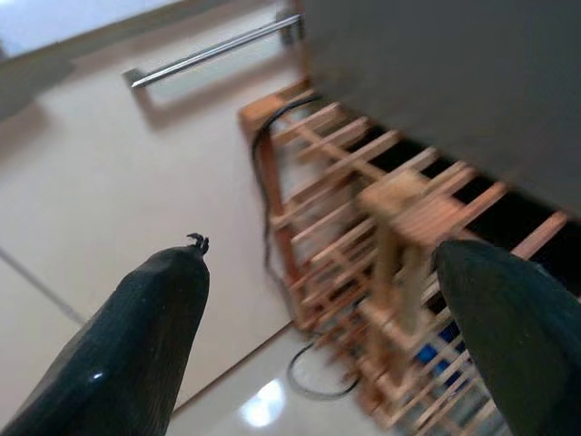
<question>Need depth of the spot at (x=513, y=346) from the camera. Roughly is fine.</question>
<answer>71 millimetres</answer>
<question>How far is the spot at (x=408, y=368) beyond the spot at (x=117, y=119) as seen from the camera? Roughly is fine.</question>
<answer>185 millimetres</answer>
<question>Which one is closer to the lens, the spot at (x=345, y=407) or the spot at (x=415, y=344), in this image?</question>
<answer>the spot at (x=415, y=344)</answer>
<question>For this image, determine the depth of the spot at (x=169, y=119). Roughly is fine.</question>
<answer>384 millimetres</answer>
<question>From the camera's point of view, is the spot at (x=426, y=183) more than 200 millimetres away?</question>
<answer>yes</answer>
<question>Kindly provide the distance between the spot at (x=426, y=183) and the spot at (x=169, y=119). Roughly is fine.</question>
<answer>262 millimetres</answer>
